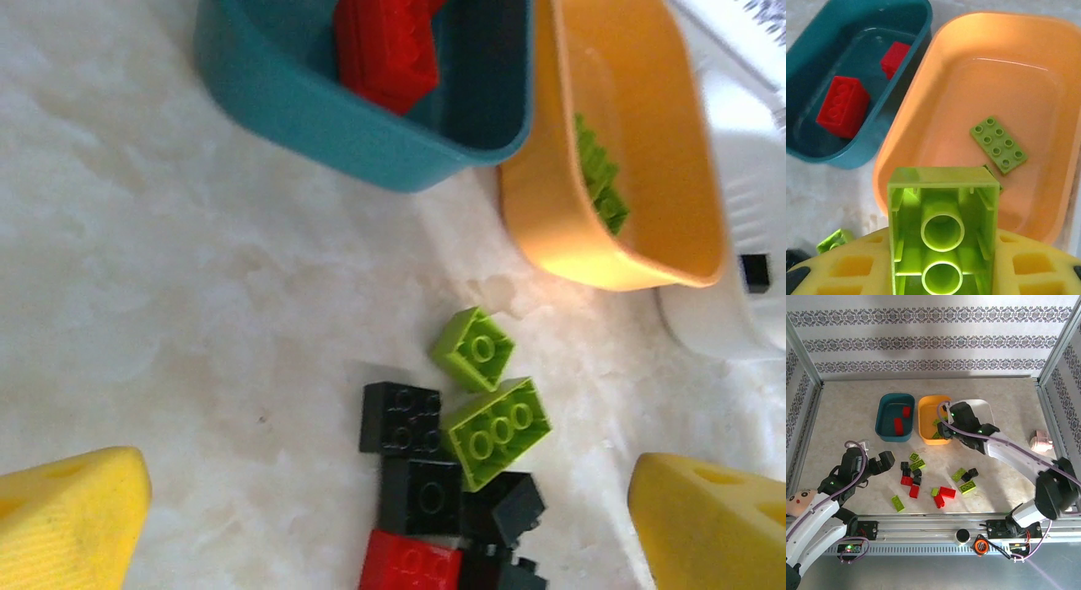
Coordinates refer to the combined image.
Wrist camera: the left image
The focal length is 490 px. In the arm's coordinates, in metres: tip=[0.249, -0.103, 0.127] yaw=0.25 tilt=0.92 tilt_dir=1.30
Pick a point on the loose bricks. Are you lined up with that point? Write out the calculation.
Loose bricks: pixel (494, 424)
Where the gripper would land if lowered vertically: (222, 462)
Gap right in the image: about 0.123 m
Gap up in the image: about 0.017 m
Image right, in the arm's axes = (cos(yaw), sin(yaw)) = (cos(0.25), sin(0.25)) = (0.969, 0.247)
Image up, in the arm's axes = (-sin(yaw), cos(yaw)) = (-0.247, 0.969)
Move = gap right * image right + gap up * image up = 0.123 * (0.969, 0.247) + 0.017 * (-0.247, 0.969) = (0.115, 0.047) m
New position = tip + move = (0.249, -0.103) + (0.115, 0.047) = (0.364, -0.056) m
Length of the move = sqrt(0.115^2 + 0.047^2) = 0.124 m
Lined up (within 0.02 m)? 0.124 >= 0.02, so no
